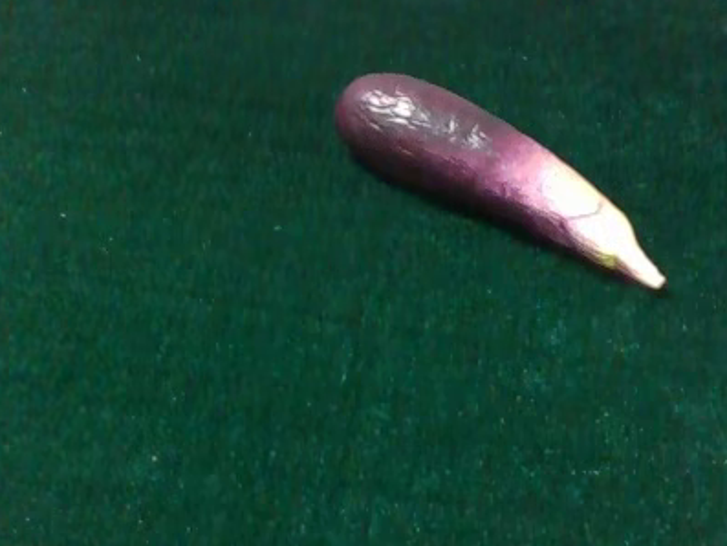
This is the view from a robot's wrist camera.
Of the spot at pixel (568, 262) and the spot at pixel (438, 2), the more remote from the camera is the spot at pixel (438, 2).
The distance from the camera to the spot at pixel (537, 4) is 25.2 in.
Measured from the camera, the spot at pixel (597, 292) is 19.6 in away.
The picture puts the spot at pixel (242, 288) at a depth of 19.5 in.
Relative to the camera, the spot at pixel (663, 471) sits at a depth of 17.2 in.
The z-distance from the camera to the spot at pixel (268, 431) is 17.6 in.
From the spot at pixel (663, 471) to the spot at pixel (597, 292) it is 3.7 in.
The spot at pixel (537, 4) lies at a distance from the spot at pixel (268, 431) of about 12.6 in.
